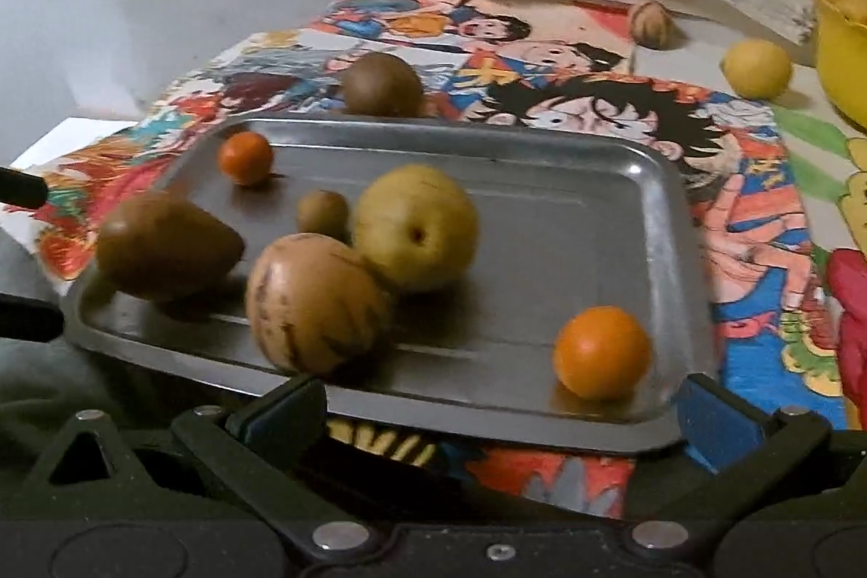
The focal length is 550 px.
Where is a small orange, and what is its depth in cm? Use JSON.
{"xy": [602, 351], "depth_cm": 18.7}
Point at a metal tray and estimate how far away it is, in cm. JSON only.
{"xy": [586, 220], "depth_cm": 28.7}
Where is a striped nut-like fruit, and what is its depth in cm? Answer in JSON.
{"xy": [315, 305], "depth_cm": 18.1}
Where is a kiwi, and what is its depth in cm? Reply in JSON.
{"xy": [379, 85], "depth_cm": 35.2}
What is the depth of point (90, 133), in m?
0.935
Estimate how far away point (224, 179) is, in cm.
31.0
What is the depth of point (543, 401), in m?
0.200
